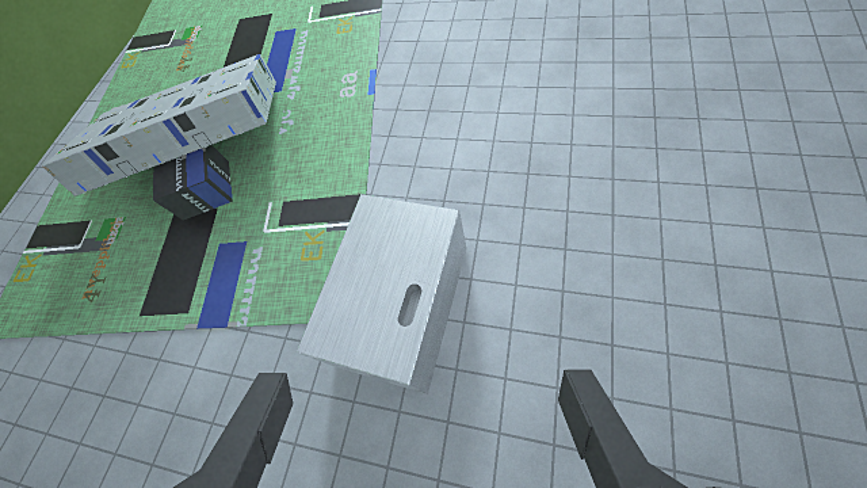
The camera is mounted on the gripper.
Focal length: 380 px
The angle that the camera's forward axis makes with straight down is 27 degrees.
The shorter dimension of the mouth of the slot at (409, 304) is 8 millimetres.
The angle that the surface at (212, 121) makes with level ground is 68 degrees.
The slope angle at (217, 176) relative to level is 90 degrees.
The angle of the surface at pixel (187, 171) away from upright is 90 degrees.
